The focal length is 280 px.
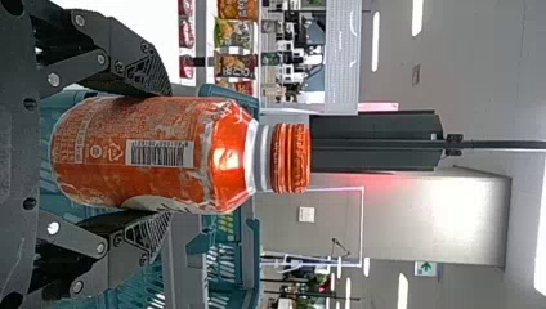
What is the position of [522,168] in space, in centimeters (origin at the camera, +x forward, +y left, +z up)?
(198.4, -179.0, -10.5)

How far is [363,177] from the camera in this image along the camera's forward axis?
223.3 centimetres

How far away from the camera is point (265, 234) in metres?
2.363

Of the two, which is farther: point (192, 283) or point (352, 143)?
point (352, 143)

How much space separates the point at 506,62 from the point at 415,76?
164.2 centimetres

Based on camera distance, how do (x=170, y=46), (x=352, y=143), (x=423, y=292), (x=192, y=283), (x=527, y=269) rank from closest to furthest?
(x=192, y=283)
(x=170, y=46)
(x=352, y=143)
(x=527, y=269)
(x=423, y=292)

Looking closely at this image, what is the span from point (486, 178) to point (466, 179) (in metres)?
0.148

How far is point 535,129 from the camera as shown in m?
1.887

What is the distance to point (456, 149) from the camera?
4.617ft

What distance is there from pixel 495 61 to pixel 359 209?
1724 mm

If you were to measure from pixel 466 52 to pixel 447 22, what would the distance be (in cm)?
61.4

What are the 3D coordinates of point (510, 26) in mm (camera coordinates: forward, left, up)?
(2242, -1926, 1031)

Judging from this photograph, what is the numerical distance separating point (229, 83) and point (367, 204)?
1443 mm

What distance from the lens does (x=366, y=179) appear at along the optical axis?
2.231 m

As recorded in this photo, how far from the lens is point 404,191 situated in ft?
7.201

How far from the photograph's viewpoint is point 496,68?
2.329 metres

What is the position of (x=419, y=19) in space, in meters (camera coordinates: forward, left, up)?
(3.780, -1.997, 1.827)

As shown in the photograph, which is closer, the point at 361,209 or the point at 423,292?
the point at 361,209

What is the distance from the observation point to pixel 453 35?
2981 mm

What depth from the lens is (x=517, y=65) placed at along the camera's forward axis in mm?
2114

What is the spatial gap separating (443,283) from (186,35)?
132.84 inches

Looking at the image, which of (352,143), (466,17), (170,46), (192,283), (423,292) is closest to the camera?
(192,283)

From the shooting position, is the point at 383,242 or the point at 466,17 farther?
the point at 466,17
